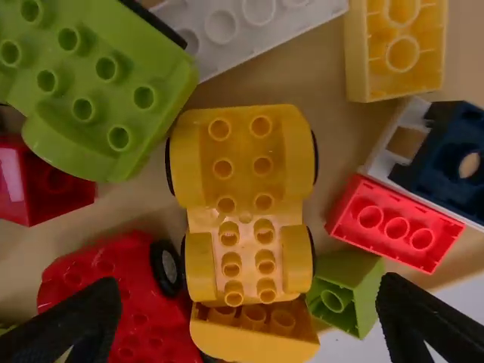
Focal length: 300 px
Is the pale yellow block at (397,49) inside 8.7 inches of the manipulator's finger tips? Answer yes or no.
yes
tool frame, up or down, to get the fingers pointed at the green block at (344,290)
down
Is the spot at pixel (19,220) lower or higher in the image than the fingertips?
higher
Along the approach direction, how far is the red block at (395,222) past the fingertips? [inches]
around 2.2 inches
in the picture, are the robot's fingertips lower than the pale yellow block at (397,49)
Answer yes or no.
yes
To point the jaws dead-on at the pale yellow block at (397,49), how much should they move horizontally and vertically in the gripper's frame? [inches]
right 2.3 inches; up 2.7 inches
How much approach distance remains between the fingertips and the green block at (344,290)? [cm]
around 3.9 centimetres
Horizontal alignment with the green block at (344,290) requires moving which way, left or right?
right
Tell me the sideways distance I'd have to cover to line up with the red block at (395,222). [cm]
right 7.5 centimetres
